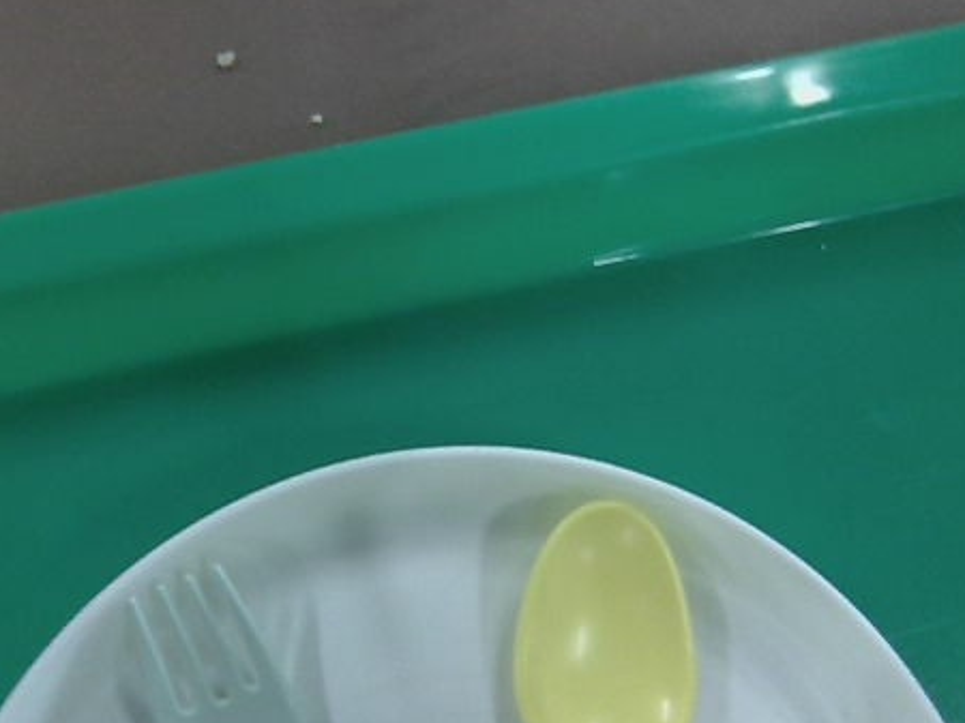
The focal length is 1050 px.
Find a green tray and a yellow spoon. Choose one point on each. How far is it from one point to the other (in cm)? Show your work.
Green tray: pixel (813, 290), depth ≈ 22.2 cm
Yellow spoon: pixel (603, 633), depth ≈ 19.9 cm
Offset across the image ≈ 8.2 cm
Depth offset = 22.2 − 19.9 = 2.3 cm
Straight-line distance = √(offset across the image² + depth offset²) = √(8.2² + 2.3²) = 8.5 cm
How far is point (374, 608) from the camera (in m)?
0.202
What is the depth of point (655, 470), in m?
0.214
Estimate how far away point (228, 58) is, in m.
0.228
